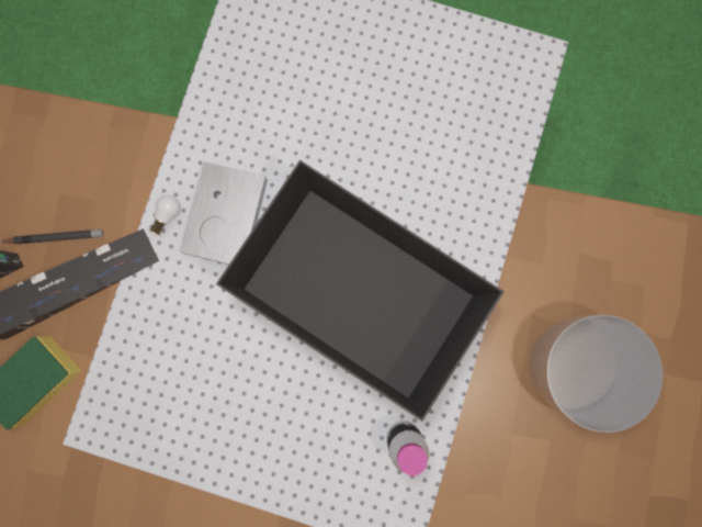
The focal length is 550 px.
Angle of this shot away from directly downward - 5 degrees
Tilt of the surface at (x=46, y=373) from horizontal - 0 degrees
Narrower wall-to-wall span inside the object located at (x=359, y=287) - 14.6 centimetres
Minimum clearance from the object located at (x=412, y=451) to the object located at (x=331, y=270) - 2.4 centimetres
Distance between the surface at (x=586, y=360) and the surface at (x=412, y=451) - 25.5 centimetres
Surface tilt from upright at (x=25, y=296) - 79 degrees
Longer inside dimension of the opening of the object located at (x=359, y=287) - 23.8 centimetres
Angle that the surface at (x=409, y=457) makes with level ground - 0 degrees
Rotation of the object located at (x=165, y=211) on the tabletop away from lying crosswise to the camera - 63 degrees
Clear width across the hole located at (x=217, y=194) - 1.0 centimetres
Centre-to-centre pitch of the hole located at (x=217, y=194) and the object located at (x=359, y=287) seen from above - 20.7 centimetres
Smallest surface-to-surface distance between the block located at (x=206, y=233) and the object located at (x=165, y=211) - 1.5 centimetres
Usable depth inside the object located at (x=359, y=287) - 13.0 centimetres
